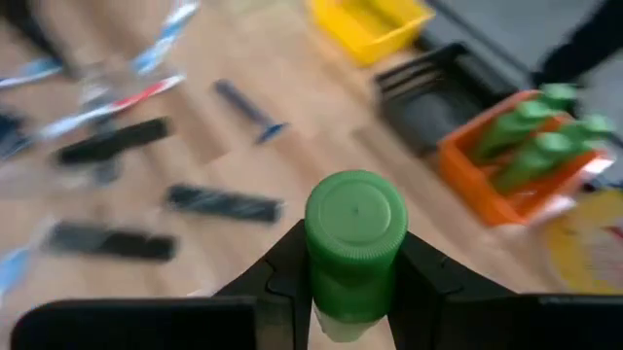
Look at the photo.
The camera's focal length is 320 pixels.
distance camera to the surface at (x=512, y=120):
12.8 inches.
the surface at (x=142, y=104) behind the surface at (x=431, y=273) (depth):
13.2 inches.
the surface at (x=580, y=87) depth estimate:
64.6 inches.
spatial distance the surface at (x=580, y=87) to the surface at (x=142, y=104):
81.5 inches.
